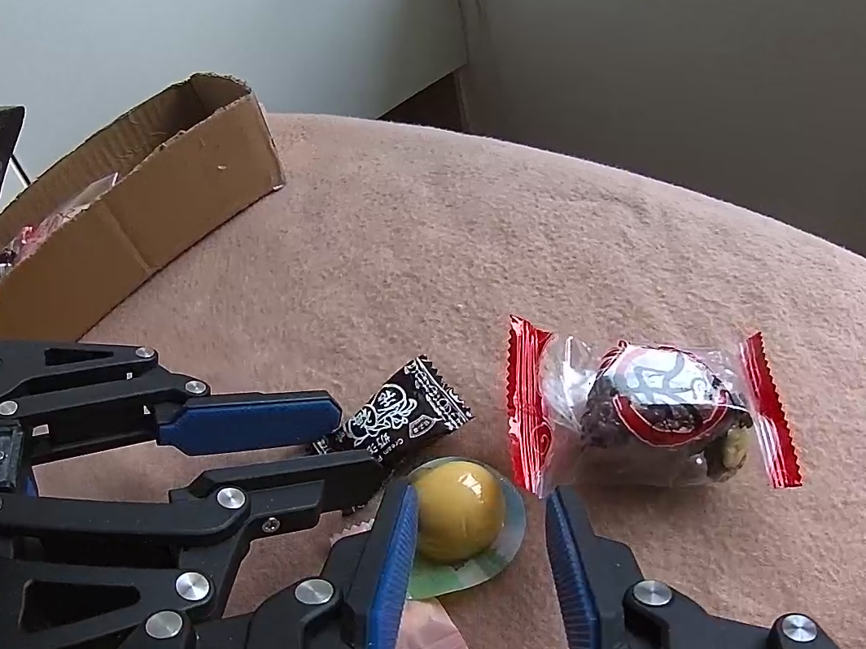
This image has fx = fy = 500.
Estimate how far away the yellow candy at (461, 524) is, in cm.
13.5
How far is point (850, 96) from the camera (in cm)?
38.9
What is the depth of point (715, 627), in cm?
6.7
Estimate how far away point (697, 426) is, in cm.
12.1
